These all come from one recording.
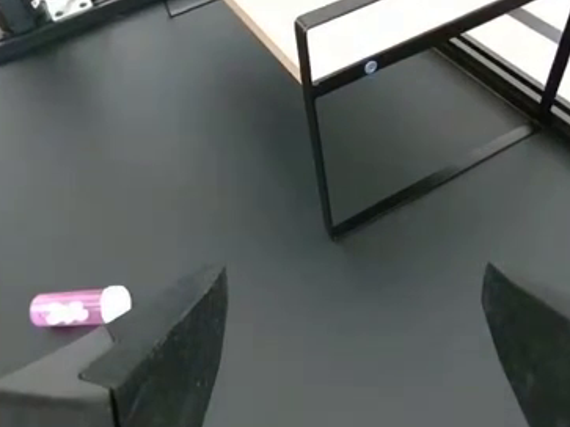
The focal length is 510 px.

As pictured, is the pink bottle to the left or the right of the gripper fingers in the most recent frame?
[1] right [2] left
2

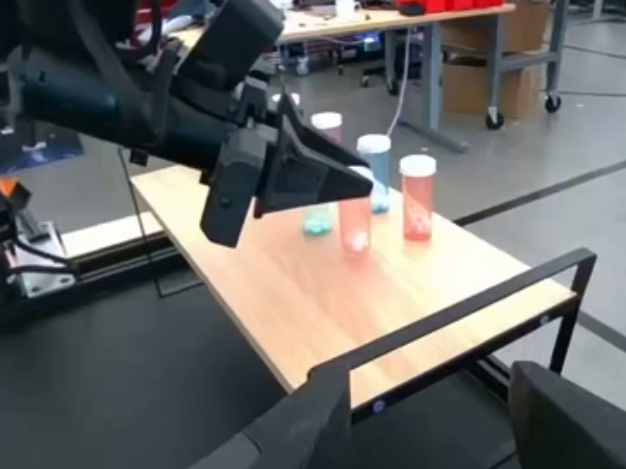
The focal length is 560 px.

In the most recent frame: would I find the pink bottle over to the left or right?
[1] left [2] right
2

